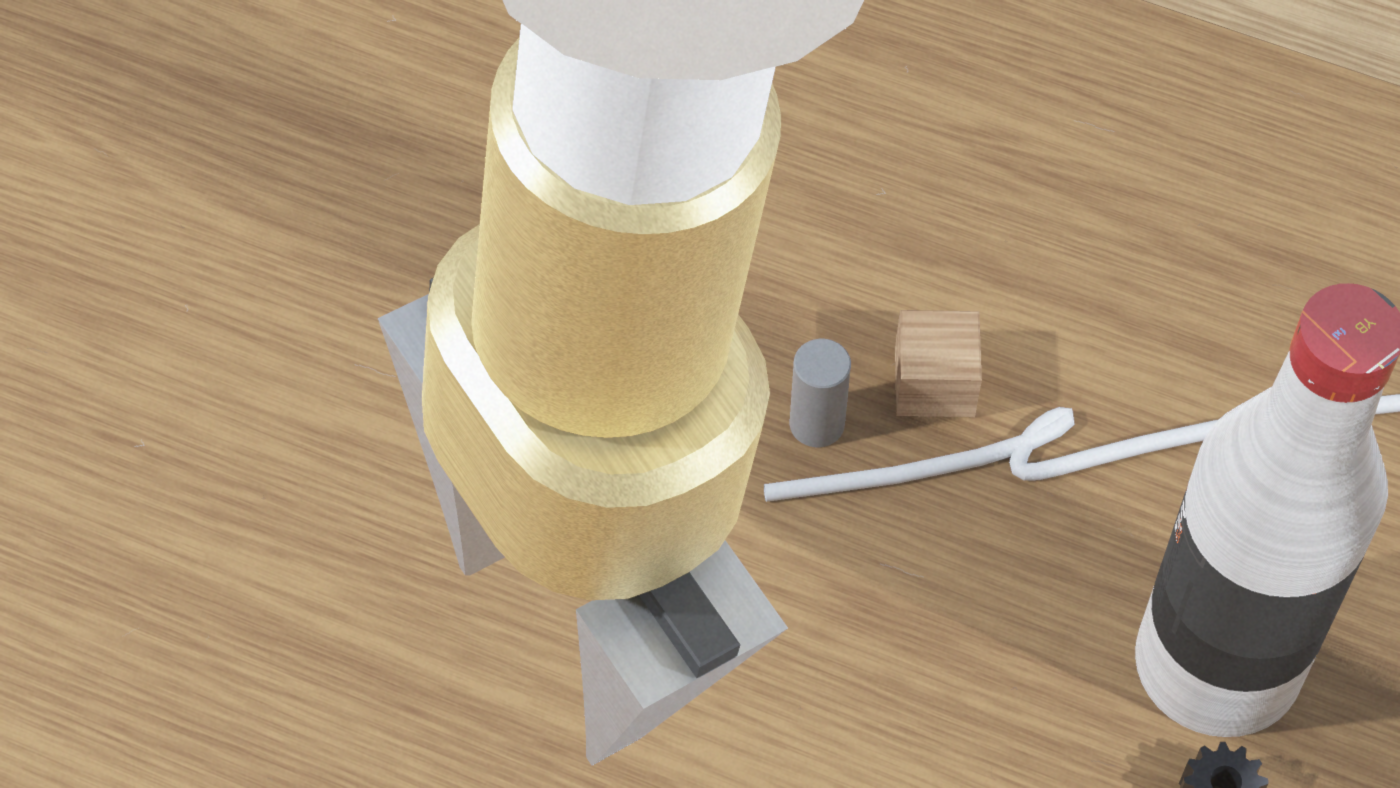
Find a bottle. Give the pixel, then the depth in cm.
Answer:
(1273, 525), 87.1 cm

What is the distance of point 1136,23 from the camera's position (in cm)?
115.2

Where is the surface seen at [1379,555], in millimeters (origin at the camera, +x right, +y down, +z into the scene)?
(247, 59, 1035)

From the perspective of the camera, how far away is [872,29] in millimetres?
1149

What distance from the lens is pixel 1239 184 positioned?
111.4 centimetres

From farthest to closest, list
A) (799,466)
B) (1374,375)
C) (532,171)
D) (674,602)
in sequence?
(799,466), (1374,375), (674,602), (532,171)

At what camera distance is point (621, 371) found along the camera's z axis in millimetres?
485

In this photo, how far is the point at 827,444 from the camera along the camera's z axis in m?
1.054

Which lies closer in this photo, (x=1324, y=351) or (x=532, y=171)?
(x=532, y=171)

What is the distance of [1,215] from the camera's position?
110.3 cm

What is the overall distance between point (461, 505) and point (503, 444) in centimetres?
10.4

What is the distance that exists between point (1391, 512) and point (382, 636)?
370mm

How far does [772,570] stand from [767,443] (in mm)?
52

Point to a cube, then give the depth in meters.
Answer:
(938, 363), 1.039 meters

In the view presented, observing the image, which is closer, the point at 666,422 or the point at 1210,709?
the point at 666,422

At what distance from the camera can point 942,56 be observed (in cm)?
114.3

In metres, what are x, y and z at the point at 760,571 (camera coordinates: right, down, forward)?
(0.022, 0.064, 1.030)

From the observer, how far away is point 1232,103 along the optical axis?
1133mm

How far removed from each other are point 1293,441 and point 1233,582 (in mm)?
72
